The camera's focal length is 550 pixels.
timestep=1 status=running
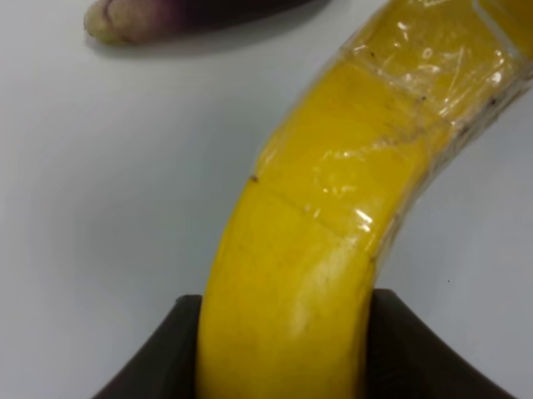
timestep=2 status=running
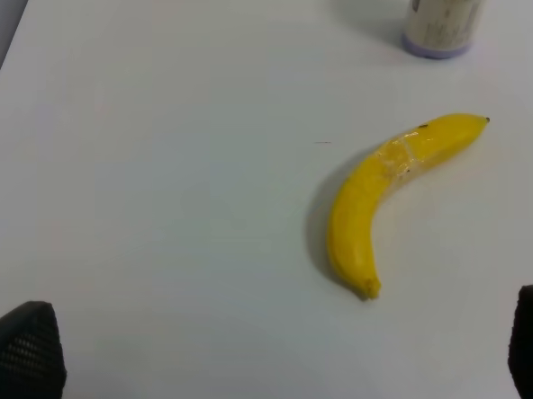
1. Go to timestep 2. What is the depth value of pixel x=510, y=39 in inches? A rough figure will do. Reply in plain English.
Its depth is about 20 inches.
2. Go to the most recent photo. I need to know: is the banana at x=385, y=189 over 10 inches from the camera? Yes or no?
Yes
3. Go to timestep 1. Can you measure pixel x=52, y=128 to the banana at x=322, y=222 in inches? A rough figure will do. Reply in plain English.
roughly 11 inches
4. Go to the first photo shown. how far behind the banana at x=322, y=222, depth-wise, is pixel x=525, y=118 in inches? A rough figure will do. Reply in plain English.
Looks like 7 inches.
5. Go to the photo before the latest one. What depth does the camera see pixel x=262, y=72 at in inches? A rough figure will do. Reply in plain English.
Roughly 12 inches from the viewpoint.
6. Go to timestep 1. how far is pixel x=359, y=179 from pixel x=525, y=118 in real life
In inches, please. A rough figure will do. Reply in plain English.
Just about 9 inches.
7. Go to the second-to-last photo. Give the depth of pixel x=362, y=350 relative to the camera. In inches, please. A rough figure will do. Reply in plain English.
Estimated at 4 inches.
